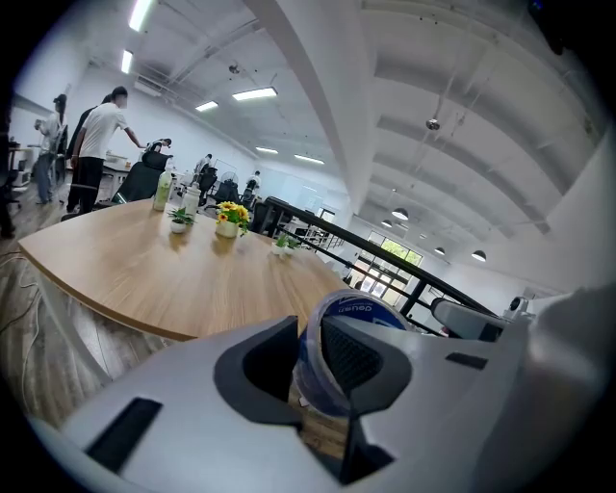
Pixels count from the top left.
Q1. please estimate depth for point [290, 287]
Use meters. Leave out the unit.
A1. 0.42

Q2. please estimate depth for point [397, 138]
Use meters. Leave out the unit.
A2. 2.62

Q3. please estimate depth for point [323, 172]
Use meters. Leave out the unit.
A3. 5.10

Q4. please estimate depth for point [218, 297]
Use meters. Leave out the unit.
A4. 0.25

Q5. please estimate depth for point [255, 230]
Use meters. Leave out the unit.
A5. 1.22

Q6. please estimate depth for point [273, 177]
Use meters. Leave out the unit.
A6. 5.14

